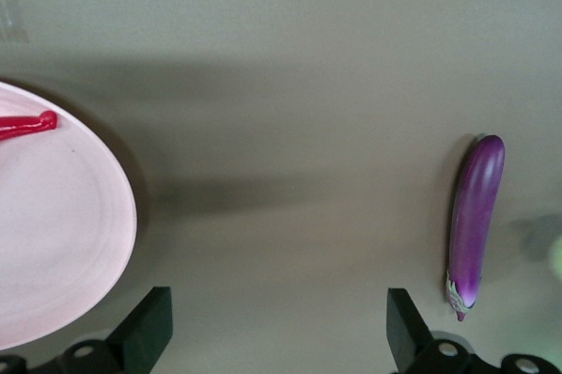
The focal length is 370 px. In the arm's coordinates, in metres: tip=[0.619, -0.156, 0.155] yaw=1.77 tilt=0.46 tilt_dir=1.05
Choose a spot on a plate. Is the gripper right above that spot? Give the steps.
Plate: at (68, 206)
Spot straight below the gripper: (223, 165)
Error right in the picture: about -0.117 m
Error up in the picture: about -0.011 m
Picture right, in the arm's axes = (cos(yaw), sin(yaw)) = (cos(1.77), sin(1.77)) = (-0.198, 0.980)
Picture up, in the arm's axes = (-sin(yaw), cos(yaw)) = (-0.980, -0.198)
Move = error right * picture right + error up * picture up = -0.117 * (-0.198, 0.980) + (-0.011) * (-0.980, -0.198) = (0.034, -0.112) m
Goal = tip + move = (0.619, -0.156) + (0.034, -0.112) = (0.653, -0.268) m
Distance to move = sqrt(0.034^2 + (-0.112)^2) = 0.117 m
Lined up (within 0.02 m)? 0.117 >= 0.02, so no
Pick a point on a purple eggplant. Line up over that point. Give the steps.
Purple eggplant: at (483, 163)
Spot straight below the gripper: (223, 165)
Error right in the picture: about 0.256 m
Error up in the picture: about -0.030 m
Picture right, in the arm's axes = (cos(yaw), sin(yaw)) = (cos(1.77), sin(1.77)) = (-0.198, 0.980)
Picture up, in the arm's axes = (-sin(yaw), cos(yaw)) = (-0.980, -0.198)
Move = error right * picture right + error up * picture up = 0.256 * (-0.198, 0.980) + (-0.030) * (-0.980, -0.198) = (-0.021, 0.257) m
Goal = tip + move = (0.619, -0.156) + (-0.021, 0.257) = (0.598, 0.101) m
Distance to move = sqrt((-0.021)^2 + 0.257^2) = 0.258 m
Lined up already (within 0.02 m)? 0.258 >= 0.02, so no
